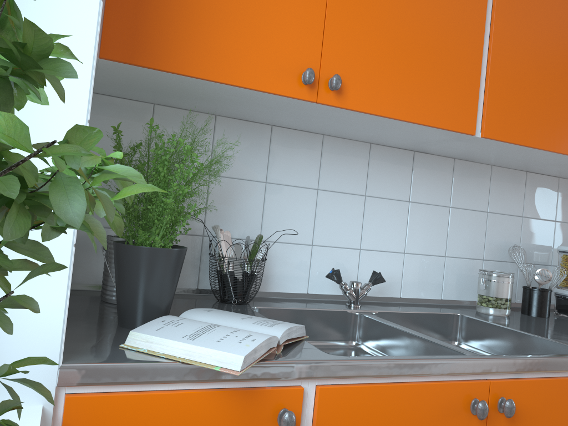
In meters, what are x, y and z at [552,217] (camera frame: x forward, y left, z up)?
(2.05, -1.18, -0.04)

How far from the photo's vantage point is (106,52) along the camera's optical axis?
1.04 m

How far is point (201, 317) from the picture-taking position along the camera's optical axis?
39.3 inches

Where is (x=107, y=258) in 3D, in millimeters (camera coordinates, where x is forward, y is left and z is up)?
(1231, 405, -128)

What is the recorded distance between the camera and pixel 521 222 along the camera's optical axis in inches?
78.0

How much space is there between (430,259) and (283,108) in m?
0.87

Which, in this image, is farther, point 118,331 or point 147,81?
point 147,81

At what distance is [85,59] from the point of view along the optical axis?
0.73 metres

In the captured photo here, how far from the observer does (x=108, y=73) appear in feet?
3.80

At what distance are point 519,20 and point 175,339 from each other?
1369 millimetres

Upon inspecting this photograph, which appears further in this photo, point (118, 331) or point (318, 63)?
point (318, 63)

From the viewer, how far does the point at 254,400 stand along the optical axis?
2.76ft

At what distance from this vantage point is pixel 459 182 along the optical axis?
6.10 feet

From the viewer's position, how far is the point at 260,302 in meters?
1.45

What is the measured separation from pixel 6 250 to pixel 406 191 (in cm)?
139

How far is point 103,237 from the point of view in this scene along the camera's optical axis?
23 cm

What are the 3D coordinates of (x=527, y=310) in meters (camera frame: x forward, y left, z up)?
(1.77, -0.93, -0.37)

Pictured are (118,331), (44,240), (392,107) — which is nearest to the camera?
(44,240)

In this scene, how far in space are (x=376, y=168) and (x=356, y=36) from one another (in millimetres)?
567

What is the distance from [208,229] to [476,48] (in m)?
0.94

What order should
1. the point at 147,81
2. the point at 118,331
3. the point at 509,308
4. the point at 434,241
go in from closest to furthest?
1. the point at 118,331
2. the point at 147,81
3. the point at 509,308
4. the point at 434,241

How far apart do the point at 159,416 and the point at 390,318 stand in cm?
94

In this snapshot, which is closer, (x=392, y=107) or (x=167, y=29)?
(x=167, y=29)
